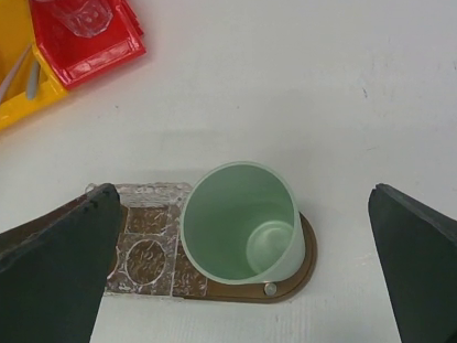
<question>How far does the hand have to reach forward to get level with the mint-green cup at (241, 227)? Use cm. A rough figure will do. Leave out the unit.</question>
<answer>11</answer>
